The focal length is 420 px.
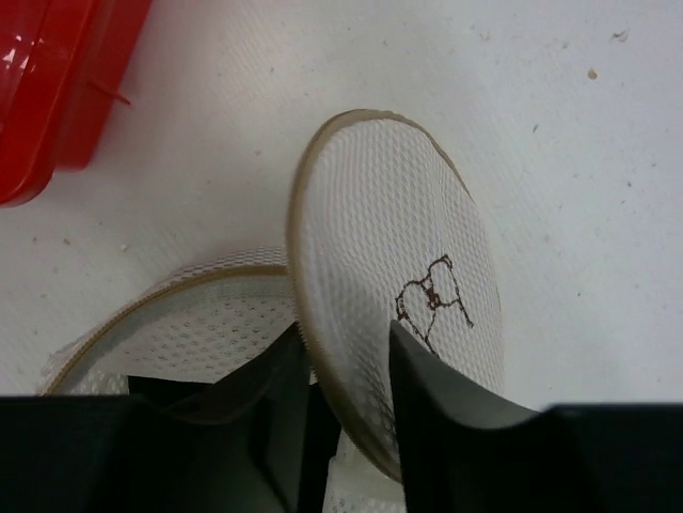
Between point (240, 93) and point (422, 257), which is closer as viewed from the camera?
point (422, 257)

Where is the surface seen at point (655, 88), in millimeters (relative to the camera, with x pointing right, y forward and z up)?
(188, 254, 107)

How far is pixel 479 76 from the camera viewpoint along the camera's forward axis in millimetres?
238

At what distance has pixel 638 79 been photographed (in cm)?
25.2

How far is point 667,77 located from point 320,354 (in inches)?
11.00

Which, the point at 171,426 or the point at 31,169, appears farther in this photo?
the point at 31,169

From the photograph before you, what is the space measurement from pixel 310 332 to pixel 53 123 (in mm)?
116

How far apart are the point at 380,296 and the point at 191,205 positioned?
0.124 metres

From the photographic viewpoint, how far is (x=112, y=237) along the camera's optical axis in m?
0.223

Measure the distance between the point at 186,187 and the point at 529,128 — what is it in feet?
0.655

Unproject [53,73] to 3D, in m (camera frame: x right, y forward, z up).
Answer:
(-0.099, 0.139, 0.064)

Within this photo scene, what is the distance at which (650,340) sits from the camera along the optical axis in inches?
11.06

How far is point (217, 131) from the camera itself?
0.732ft

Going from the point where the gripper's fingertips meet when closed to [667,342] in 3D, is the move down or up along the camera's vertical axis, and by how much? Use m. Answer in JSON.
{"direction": "down", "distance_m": 0.036}

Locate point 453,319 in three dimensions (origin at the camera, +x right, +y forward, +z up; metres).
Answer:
(0.051, 0.208, -0.028)

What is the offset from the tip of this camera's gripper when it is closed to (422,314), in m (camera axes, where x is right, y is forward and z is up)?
(0.033, 0.034, -0.005)

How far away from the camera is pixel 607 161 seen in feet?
0.844

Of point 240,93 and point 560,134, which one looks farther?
point 560,134

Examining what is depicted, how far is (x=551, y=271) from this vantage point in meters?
0.263

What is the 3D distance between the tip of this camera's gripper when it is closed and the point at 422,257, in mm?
59

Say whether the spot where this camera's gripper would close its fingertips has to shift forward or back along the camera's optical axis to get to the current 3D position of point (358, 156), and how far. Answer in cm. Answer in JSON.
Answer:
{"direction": "forward", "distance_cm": 3.2}

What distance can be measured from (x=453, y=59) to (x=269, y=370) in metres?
0.213

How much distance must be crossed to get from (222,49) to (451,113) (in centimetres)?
12.9

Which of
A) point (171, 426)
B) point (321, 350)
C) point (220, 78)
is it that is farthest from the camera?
point (220, 78)

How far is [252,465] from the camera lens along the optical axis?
54 millimetres

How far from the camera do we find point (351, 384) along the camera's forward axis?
0.131m

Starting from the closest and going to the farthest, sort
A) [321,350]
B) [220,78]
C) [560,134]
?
[321,350] → [220,78] → [560,134]
